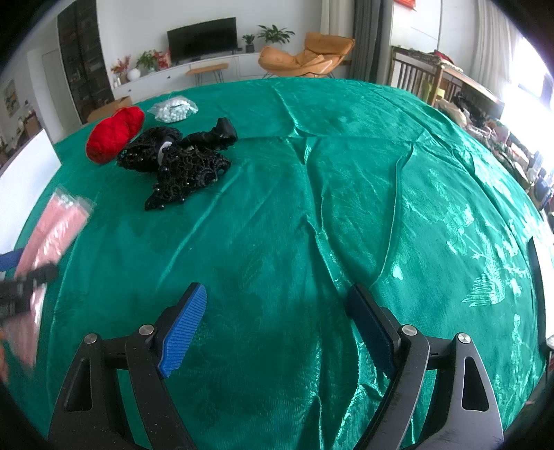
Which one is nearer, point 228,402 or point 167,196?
point 228,402

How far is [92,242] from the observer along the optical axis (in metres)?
0.142

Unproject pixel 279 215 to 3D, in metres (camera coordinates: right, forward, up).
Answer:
(0.004, 0.152, 0.010)

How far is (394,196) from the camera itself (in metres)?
0.163

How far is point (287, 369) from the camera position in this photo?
3.55 inches

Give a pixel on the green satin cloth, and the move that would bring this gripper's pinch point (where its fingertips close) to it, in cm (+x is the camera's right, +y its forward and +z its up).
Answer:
(346,208), offset (5.4, 2.6, 5.2)

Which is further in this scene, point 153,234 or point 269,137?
point 269,137

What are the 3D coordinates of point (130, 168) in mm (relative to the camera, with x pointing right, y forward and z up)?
(-148, 177, 62)

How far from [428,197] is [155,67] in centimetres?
312.1

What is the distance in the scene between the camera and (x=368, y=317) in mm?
82

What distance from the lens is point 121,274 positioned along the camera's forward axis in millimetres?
124

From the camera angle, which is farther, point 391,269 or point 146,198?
point 146,198

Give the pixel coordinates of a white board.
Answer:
(24,170)

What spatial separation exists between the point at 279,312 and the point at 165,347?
0.065m

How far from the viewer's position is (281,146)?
212mm

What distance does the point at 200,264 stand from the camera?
12.9 centimetres

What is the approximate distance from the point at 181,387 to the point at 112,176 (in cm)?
24.5

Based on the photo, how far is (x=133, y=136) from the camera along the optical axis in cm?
25.6

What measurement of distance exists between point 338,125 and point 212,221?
0.208 metres
